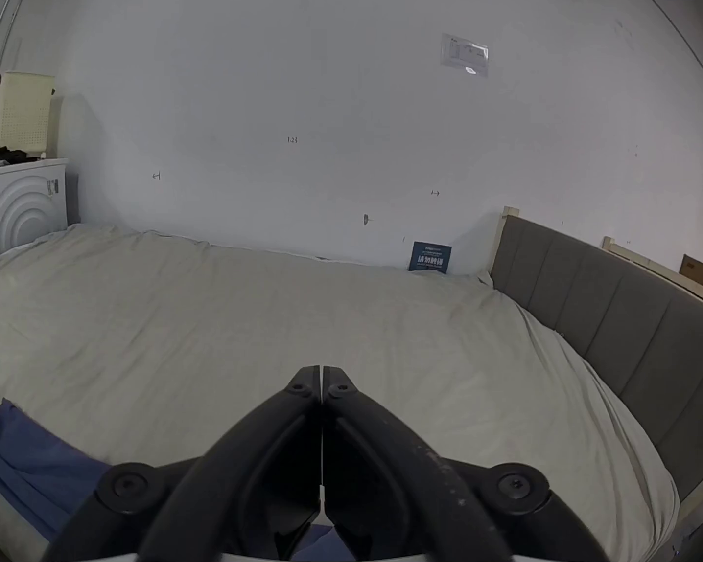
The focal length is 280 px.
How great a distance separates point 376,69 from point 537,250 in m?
0.909

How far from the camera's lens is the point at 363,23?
2.619 ft

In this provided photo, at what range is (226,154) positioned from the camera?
99.7 cm

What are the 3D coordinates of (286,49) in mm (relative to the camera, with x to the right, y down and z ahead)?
(-248, -930, 833)

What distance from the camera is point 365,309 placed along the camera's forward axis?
0.757 m

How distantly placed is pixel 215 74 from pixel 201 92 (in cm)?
10.3

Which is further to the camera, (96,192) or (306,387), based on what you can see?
(96,192)

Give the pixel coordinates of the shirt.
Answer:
(35,472)

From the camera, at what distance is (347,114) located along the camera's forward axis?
0.957 metres

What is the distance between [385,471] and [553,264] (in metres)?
0.917

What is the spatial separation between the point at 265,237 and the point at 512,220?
103.7cm

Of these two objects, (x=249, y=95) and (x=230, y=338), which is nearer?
(x=230, y=338)

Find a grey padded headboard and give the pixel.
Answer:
(619,309)

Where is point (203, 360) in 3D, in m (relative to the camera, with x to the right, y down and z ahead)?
(-0.269, 0.155, 0.456)

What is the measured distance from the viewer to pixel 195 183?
1.035 m

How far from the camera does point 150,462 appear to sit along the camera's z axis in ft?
0.827

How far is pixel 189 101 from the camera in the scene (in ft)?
2.921

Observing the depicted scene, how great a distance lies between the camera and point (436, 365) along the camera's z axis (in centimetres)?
56.1

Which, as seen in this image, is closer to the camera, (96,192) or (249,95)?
(249,95)
